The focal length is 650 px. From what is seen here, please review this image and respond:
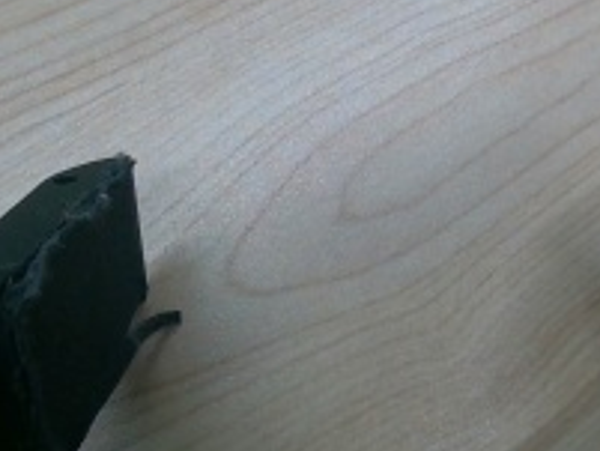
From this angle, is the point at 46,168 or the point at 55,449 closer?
the point at 55,449

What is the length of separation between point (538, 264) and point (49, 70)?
9.3 centimetres

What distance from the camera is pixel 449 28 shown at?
0.398 feet

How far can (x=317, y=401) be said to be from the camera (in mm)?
95

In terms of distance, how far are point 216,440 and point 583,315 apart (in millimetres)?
58

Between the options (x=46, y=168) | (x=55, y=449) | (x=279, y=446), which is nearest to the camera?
(x=55, y=449)

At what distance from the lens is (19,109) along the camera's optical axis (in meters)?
0.118

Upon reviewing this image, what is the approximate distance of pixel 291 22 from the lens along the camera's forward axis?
0.123 m

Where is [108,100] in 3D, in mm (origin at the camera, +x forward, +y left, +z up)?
(118, 34, 23)

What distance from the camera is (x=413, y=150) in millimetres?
111

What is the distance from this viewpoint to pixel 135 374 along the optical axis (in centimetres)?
9.8

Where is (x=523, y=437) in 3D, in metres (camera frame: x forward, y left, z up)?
(0.091, -0.032, -0.030)

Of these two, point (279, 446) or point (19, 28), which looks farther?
point (19, 28)

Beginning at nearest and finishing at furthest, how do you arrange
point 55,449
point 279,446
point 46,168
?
point 55,449
point 279,446
point 46,168

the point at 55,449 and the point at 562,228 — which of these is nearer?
the point at 55,449

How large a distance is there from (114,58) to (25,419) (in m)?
0.076

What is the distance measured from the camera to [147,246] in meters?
0.106

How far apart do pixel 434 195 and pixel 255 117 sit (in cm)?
3.4

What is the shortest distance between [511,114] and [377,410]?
5.7 centimetres

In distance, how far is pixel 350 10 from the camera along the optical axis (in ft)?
0.407

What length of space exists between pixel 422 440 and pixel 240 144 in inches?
2.23

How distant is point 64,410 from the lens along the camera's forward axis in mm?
70

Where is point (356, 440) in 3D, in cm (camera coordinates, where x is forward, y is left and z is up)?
(9.2, -0.8, -3.1)
